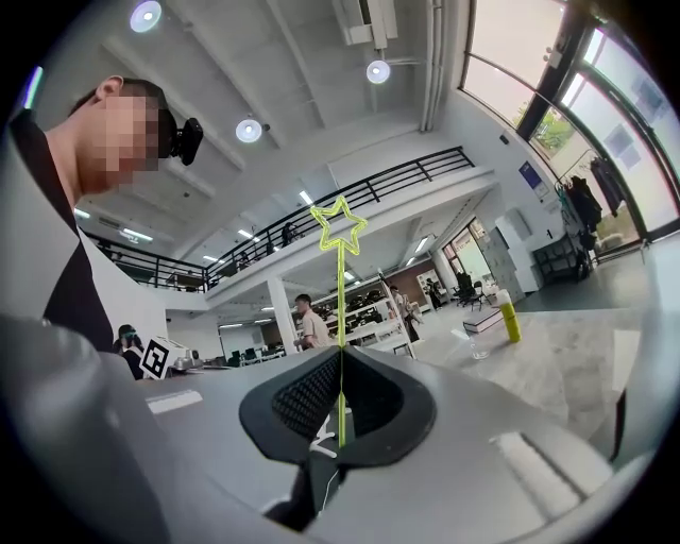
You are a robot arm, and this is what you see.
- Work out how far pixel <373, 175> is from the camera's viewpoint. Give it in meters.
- 3.273 meters
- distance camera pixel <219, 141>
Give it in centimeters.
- 294.8 centimeters
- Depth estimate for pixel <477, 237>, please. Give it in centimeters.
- 417.9 centimeters
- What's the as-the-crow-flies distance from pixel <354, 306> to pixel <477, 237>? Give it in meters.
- 4.582 meters
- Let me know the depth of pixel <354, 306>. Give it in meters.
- 2.945 meters
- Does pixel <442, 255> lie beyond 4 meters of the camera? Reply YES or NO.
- YES
